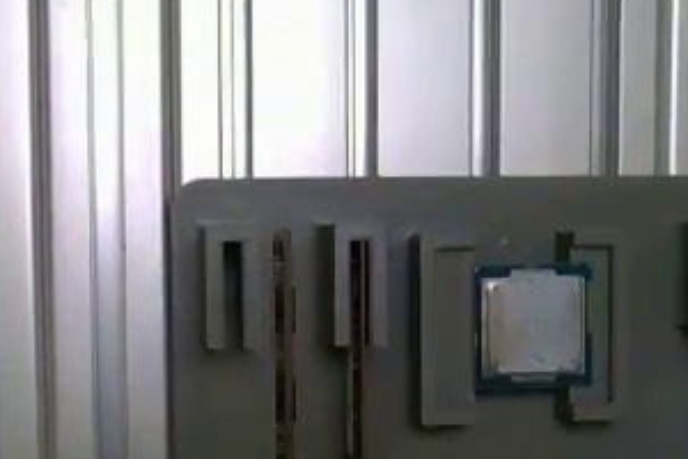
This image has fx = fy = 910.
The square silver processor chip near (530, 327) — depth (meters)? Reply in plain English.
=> The square silver processor chip near (530, 327) sits 0.268 meters from the camera.
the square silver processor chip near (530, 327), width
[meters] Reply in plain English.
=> The square silver processor chip near (530, 327) is approximately 0.032 meters in width.
